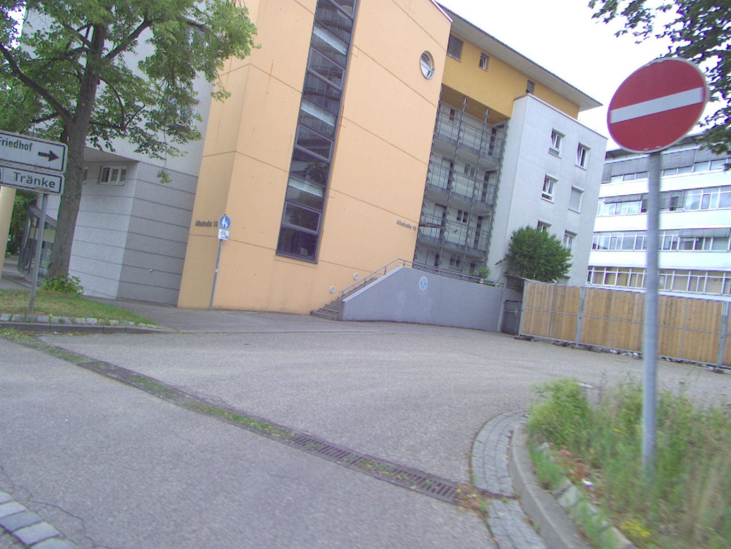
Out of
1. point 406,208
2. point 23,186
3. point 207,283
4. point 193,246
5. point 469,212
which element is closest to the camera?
point 23,186

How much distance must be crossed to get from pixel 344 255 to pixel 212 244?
5539mm

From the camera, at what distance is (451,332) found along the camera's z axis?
1693 centimetres

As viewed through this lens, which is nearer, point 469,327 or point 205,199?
point 205,199

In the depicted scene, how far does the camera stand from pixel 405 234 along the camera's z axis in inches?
828

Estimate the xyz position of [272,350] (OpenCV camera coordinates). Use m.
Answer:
(-1.76, 1.36, 8.35)

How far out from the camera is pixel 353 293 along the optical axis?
18367 mm

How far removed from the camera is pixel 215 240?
14.4 m

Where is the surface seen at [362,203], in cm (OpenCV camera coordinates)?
(-16, -282, 1874)

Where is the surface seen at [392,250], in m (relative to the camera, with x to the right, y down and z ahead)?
(1.21, -1.04, 20.39)

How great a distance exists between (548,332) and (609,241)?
4235 cm

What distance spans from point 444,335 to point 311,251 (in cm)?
673

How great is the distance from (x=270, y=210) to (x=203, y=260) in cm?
274

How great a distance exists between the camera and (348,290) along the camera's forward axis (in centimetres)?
1854

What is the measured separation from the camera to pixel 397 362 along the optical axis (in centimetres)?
871

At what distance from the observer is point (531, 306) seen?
17308 millimetres

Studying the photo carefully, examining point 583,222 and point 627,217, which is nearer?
point 583,222

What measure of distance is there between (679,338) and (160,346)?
620 inches

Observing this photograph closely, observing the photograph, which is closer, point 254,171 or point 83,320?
point 83,320

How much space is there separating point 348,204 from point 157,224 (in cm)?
725

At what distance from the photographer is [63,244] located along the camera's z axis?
997 cm

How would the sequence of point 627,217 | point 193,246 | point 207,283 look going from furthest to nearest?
point 627,217
point 193,246
point 207,283

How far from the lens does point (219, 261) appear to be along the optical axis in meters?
14.0
